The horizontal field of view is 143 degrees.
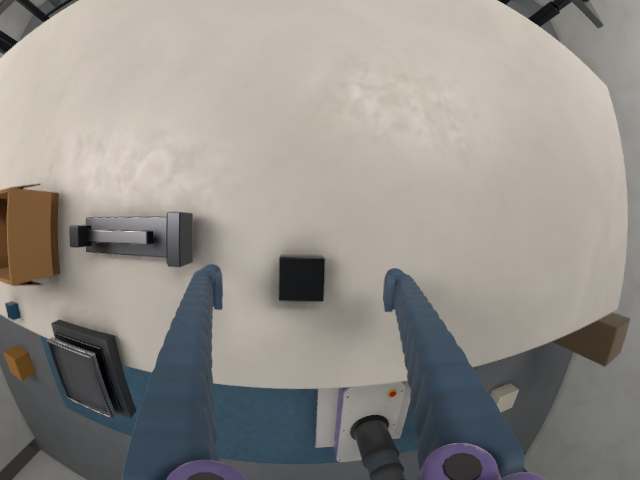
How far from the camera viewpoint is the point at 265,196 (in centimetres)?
34.8

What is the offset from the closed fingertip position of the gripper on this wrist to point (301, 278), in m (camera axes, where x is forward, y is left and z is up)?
(0.033, 0.005, 0.005)

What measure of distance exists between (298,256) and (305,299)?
58mm

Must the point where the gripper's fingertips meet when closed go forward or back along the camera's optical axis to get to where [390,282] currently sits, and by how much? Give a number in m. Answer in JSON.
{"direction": "back", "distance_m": 0.034}

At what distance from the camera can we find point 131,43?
300 millimetres

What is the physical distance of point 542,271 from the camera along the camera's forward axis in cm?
40.8

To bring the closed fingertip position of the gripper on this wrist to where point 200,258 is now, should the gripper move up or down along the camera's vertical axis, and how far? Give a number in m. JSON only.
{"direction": "up", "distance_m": 0.028}

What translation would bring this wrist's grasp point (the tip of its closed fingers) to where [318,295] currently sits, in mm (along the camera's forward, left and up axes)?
(36, -17, -18)

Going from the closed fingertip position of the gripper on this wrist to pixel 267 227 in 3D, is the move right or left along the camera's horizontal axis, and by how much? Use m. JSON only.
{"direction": "left", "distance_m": 0.054}

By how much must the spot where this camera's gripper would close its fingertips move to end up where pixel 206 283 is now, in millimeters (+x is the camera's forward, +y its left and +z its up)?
(-79, 85, 15)

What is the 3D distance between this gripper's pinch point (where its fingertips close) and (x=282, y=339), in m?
0.122

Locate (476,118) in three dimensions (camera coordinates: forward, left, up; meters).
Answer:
(0.371, -0.287, 0.223)

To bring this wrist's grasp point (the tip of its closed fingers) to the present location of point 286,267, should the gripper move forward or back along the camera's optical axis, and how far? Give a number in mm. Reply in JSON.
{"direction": "forward", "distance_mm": 30}

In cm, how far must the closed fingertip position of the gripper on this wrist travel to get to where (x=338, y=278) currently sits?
8.2

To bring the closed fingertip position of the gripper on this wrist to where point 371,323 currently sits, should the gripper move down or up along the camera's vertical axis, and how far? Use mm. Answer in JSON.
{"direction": "down", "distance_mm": 73}

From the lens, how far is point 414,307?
0.559 ft

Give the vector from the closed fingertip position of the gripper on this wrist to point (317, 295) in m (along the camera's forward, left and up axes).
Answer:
(0.036, -0.016, -0.018)

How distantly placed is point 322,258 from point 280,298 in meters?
0.077

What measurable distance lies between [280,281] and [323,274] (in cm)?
5.7

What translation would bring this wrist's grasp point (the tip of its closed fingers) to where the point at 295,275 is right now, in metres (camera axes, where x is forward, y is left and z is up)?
(0.032, 0.013, 0.009)
